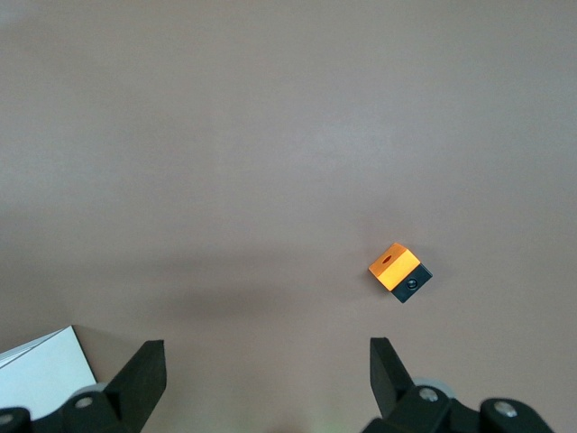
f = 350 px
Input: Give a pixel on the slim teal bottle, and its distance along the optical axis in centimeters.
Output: I can't find the slim teal bottle in this picture.
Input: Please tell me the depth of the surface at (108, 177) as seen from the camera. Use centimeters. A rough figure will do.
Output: 66 cm.
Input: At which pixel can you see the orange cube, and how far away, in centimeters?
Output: (398, 270), 59 cm
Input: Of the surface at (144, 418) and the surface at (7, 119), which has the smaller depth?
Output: The surface at (144, 418).
